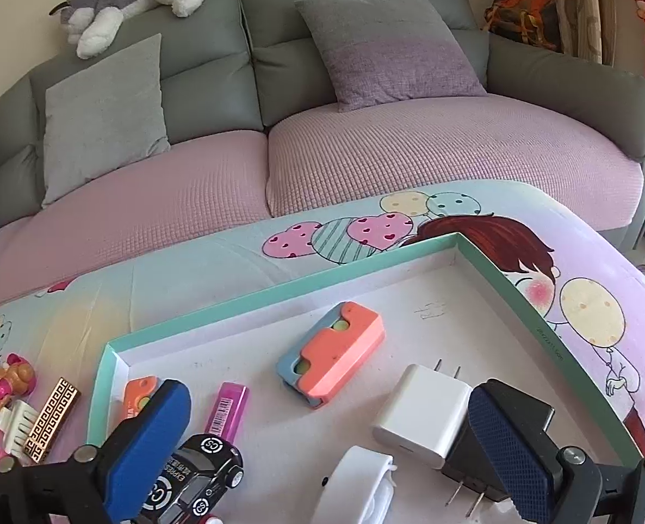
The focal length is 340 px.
<question>In terms of depth, which comes first from the camera: the pink stick @ (x=225, y=410) or the white strap @ (x=353, y=500)? Format: JSON</question>
<answer>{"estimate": "white strap"}</answer>
<question>In this picture, how far from the camera is the white charger @ (x=424, y=413)? (Unit: inches) Format: JSON</question>
<answer>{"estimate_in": 5.8}</answer>
<question>Given the grey sofa @ (x=289, y=75) and the orange-and-blue block @ (x=332, y=353), return the one closer to the camera. Format: JSON</question>
<answer>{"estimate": "orange-and-blue block"}</answer>
